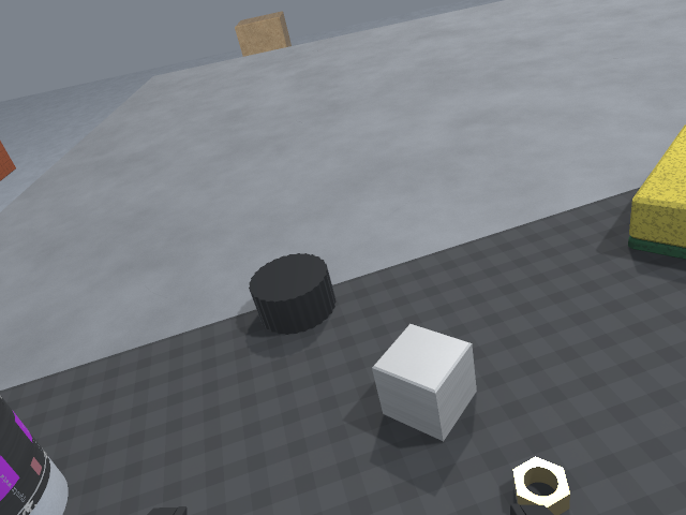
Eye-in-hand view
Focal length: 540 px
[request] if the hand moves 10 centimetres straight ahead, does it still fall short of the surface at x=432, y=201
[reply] Yes
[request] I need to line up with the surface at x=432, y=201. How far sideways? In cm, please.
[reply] right 5.8
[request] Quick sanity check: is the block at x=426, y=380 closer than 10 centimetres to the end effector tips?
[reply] Yes
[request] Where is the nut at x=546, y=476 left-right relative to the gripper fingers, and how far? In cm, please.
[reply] right 6.7
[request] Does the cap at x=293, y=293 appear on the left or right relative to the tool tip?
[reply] left
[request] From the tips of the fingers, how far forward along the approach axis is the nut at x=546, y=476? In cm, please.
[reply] 6.0
